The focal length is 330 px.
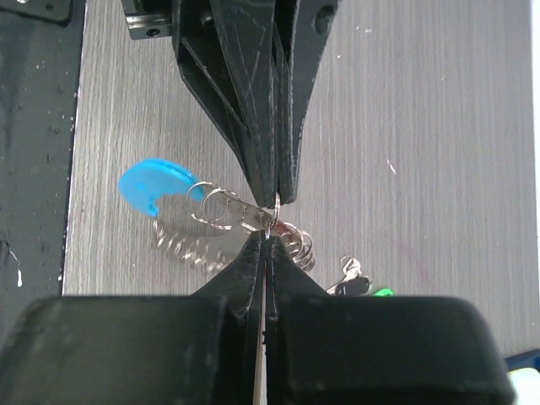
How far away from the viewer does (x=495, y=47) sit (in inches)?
21.39

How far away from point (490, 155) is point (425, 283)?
0.24m

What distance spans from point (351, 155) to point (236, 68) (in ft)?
1.08

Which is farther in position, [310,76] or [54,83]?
[54,83]

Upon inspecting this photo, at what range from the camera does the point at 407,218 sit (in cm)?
44.7

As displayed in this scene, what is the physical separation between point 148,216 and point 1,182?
4.77 inches

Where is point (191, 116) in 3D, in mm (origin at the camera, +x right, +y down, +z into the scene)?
(-83, -88, 341)

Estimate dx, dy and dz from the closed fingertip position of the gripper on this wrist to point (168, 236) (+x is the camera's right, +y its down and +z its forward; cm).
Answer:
(-9.9, 1.6, 17.5)

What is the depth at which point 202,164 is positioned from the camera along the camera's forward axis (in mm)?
343

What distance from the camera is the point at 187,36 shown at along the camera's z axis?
0.431ft

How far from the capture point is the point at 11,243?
0.904 feet

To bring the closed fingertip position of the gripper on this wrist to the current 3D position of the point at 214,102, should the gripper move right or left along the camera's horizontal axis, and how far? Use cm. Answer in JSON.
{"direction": "left", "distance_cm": 2.4}

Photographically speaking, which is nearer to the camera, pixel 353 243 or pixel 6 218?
pixel 6 218

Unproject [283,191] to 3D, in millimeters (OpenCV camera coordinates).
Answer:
(6, -5, 148)

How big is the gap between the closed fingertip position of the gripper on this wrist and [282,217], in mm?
226

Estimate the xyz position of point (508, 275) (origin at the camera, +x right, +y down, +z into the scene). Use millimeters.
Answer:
(380, 117, 523)

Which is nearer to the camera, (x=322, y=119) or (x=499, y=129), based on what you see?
(x=322, y=119)

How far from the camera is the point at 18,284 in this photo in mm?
276

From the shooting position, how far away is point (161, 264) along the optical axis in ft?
1.06

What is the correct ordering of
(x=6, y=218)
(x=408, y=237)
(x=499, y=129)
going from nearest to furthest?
(x=6, y=218)
(x=408, y=237)
(x=499, y=129)

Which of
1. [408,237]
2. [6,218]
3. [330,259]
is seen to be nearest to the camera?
[6,218]

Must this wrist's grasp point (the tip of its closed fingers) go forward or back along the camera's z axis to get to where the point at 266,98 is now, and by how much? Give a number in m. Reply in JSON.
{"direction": "back", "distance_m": 0.031}

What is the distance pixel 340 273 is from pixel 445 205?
0.669 feet

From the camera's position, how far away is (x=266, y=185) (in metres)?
0.14

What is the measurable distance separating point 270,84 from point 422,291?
426 mm

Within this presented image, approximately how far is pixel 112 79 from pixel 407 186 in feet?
1.24

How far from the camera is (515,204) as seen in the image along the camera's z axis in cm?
54.0
